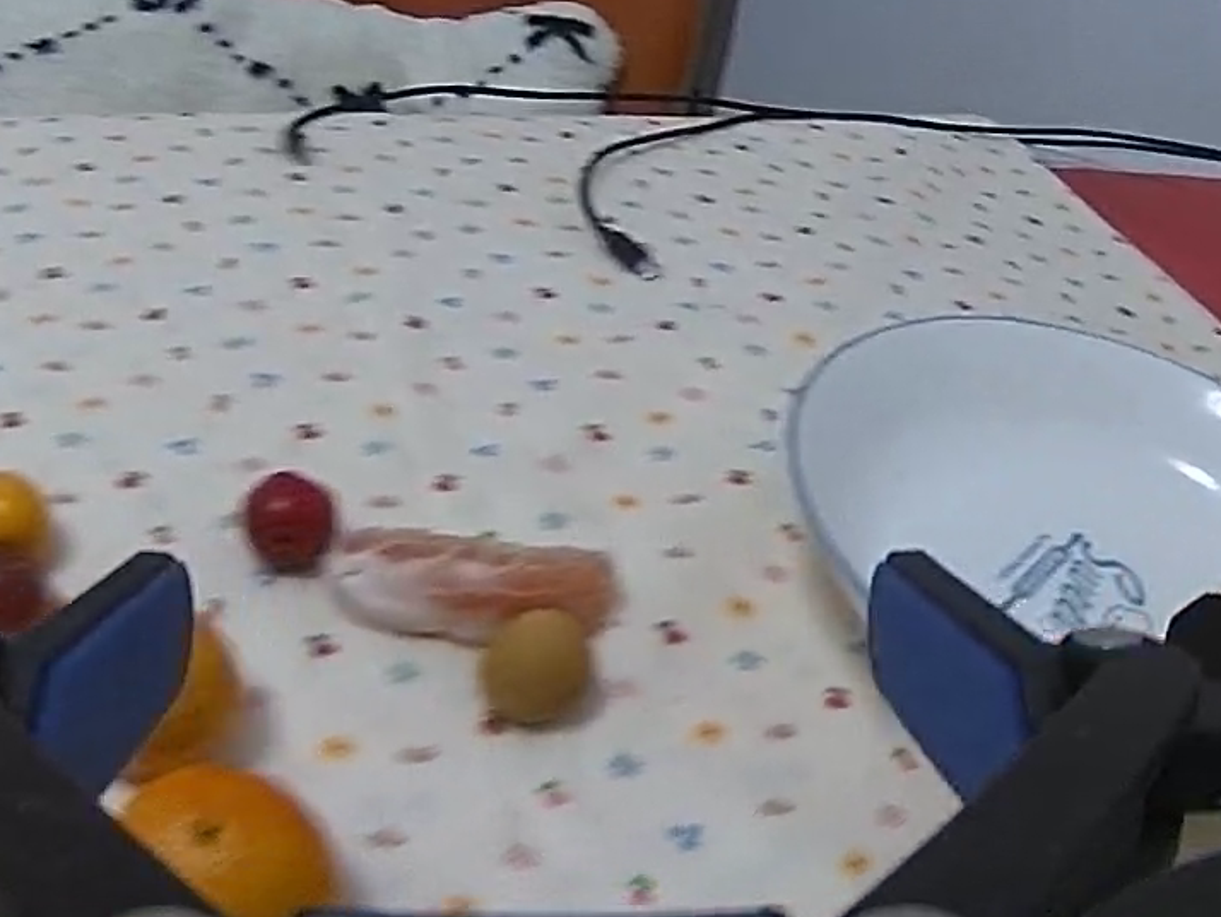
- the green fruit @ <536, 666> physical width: 2.6 centimeters
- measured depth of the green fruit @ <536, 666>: 27.9 centimeters
